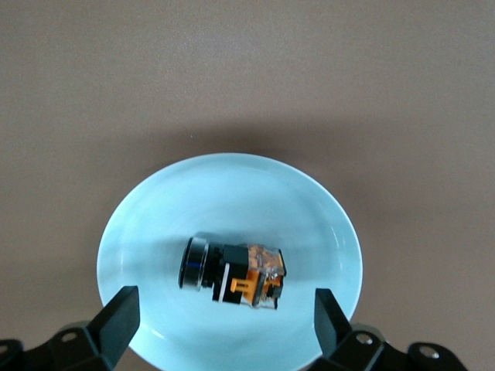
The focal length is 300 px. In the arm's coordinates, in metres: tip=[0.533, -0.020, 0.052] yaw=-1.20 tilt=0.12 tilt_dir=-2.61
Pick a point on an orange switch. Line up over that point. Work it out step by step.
Orange switch: pixel (233, 274)
Going straight down, the gripper lands at: (230, 273)
Error right in the picture ≈ 0.001 m
Error up in the picture ≈ -0.001 m
Picture right, in the arm's axes = (cos(yaw), sin(yaw)) = (cos(-1.20), sin(-1.20)) = (0.362, -0.932)
Picture up, in the arm's axes = (-sin(yaw), cos(yaw)) = (0.932, 0.362)
Move = error right × picture right + error up × picture up = 0.001 × (0.362, -0.932) + (-0.001) × (0.932, 0.362) = (-0.001, -0.001) m
Goal = tip + move = (0.533, -0.020) + (-0.001, -0.001) = (0.532, -0.021) m
Length of the move = √((-0.001)² + (-0.001)²) = 0.001 m
Lined up to begin with (within 0.02 m)? 0.001 < 0.02, so yes
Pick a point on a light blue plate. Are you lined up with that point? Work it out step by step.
Light blue plate: pixel (233, 198)
Going straight down, the gripper lands at: (230, 273)
Error right in the picture ≈ 0.002 m
Error up in the picture ≈ 0.040 m
Picture right, in the arm's axes = (cos(yaw), sin(yaw)) = (cos(-1.20), sin(-1.20)) = (0.362, -0.932)
Picture up, in the arm's axes = (-sin(yaw), cos(yaw)) = (0.932, 0.362)
Move = error right × picture right + error up × picture up = 0.002 × (0.362, -0.932) + 0.040 × (0.932, 0.362) = (0.038, 0.013) m
Goal = tip + move = (0.533, -0.020) + (0.038, 0.013) = (0.571, -0.007) m
Length of the move = √(0.038² + 0.013²) = 0.040 m
Lined up (within 0.02 m)? 0.040 ≥ 0.02, so no
